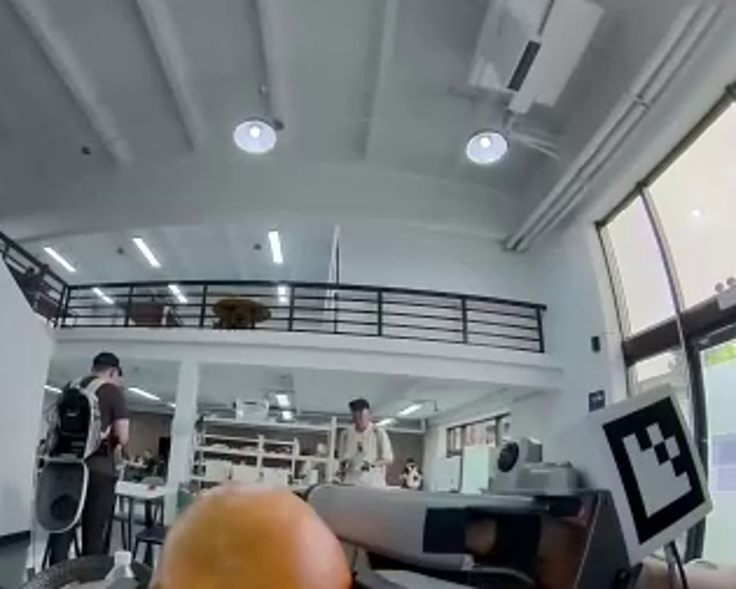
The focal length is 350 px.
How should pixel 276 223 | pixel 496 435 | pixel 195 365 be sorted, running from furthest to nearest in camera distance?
pixel 496 435 > pixel 276 223 > pixel 195 365

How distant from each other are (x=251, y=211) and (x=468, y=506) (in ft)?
19.74

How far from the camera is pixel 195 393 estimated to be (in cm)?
416.3

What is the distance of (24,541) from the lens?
62.75 inches

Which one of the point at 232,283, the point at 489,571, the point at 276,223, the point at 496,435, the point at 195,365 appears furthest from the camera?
the point at 496,435

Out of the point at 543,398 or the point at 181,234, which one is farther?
the point at 181,234

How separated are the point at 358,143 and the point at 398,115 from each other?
800mm

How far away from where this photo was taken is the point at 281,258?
7670mm

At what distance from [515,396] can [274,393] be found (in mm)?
4300

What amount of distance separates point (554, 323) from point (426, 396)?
2.51 meters

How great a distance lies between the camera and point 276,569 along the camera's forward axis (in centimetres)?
7.0

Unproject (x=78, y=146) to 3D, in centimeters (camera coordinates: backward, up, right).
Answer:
(-470.3, 286.8, -441.7)

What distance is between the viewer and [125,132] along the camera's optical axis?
4.95 m

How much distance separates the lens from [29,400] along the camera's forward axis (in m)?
2.10

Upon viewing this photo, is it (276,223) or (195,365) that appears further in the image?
(276,223)

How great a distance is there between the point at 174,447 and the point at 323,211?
13.979 ft

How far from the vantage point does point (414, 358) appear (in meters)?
4.95

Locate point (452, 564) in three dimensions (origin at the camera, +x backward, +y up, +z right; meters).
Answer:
(-0.131, -0.112, 0.045)

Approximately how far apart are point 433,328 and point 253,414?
2.86 meters

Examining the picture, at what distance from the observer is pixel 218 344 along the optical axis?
4.41 metres

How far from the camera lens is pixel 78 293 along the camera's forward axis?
15.957 feet

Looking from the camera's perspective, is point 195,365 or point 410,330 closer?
point 195,365

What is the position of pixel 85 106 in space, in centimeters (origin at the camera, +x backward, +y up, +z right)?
(-416.2, 314.5, -375.1)
